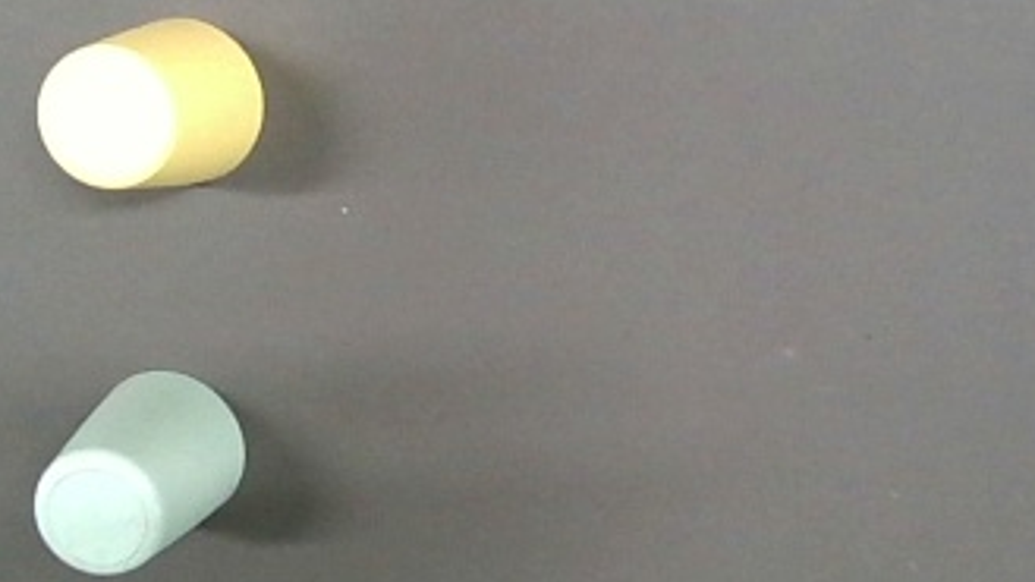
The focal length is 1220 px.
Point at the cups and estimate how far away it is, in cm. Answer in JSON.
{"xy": [139, 473], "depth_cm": 50.8}
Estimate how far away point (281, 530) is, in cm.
60.0
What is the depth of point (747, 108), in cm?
54.9
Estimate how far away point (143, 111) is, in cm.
47.3
